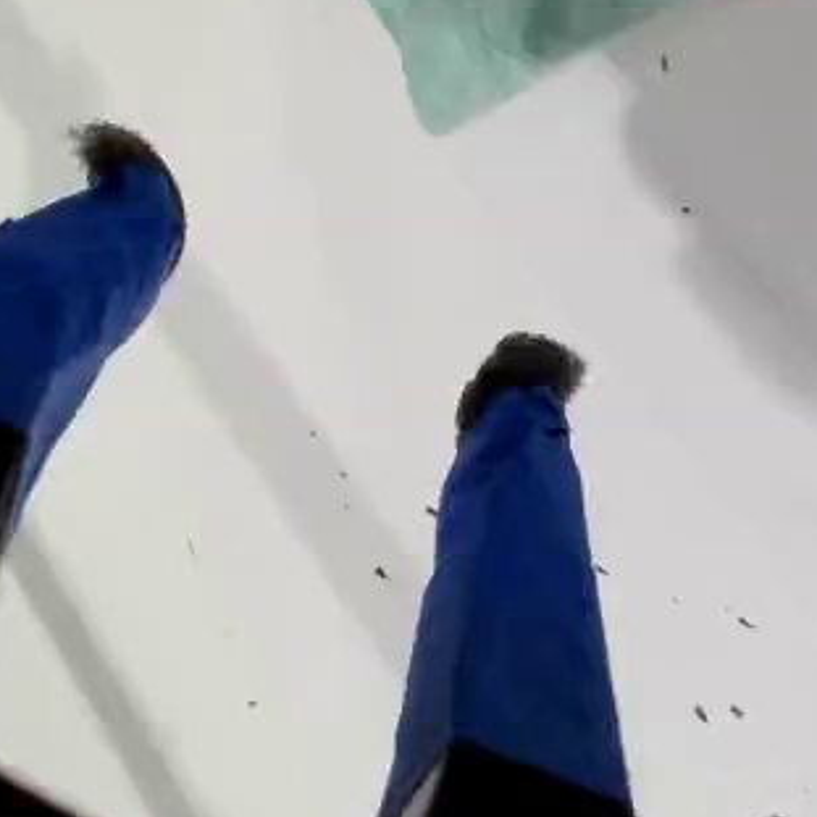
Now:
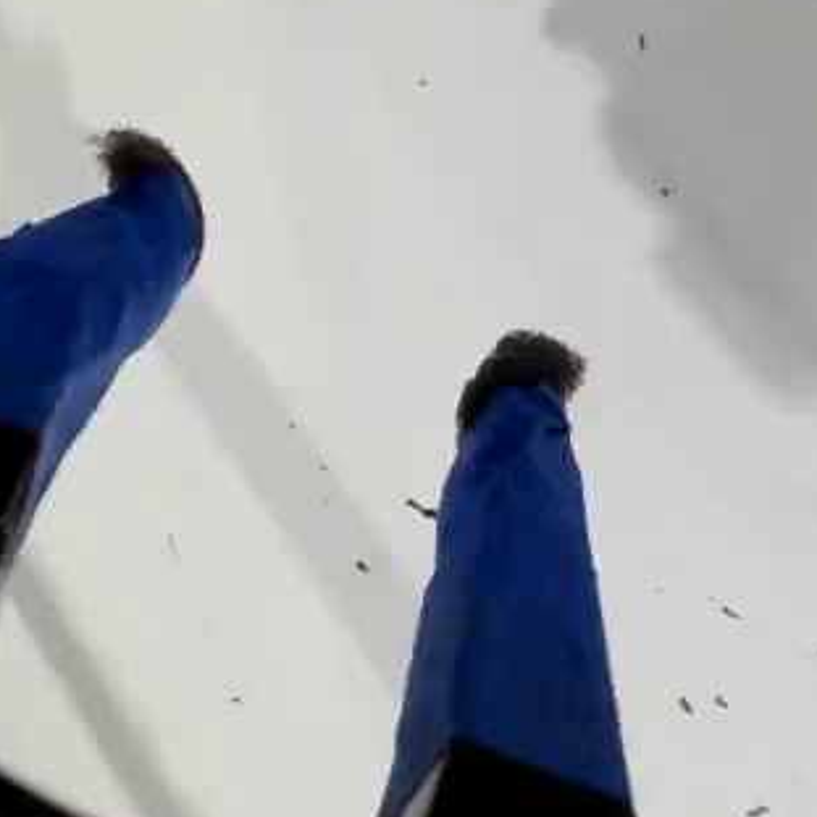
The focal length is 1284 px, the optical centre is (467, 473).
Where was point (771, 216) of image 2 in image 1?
[789, 232]
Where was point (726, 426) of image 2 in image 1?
[742, 438]
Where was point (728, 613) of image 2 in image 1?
[745, 623]
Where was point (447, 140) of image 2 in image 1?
[470, 152]
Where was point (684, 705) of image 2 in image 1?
[699, 714]
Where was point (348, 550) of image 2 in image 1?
[367, 557]
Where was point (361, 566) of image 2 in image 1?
[380, 572]
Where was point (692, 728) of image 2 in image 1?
[705, 736]
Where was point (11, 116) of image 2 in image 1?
[38, 123]
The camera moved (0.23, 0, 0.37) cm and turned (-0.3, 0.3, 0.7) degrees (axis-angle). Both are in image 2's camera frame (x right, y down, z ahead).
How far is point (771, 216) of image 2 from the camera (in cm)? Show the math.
In image 1: (789, 232)
Lens distortion: small
Without the rotation = (789, 232) rotated by (0.3, -0.3, -0.7) degrees = (779, 221)
Shift in x = 779 − 771 = 8 px, too small to triangulate
Estimated depth ≈ 23.3 cm
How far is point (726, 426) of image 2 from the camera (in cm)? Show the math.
In image 1: (742, 438)
Lens distortion: small
Without the rotation = (742, 438) rotated by (0.3, -0.3, -0.7) degrees = (735, 428)
Shift in x = 735 − 726 = 9 px, too small to triangulate
Estimated depth ≈ 25.2 cm
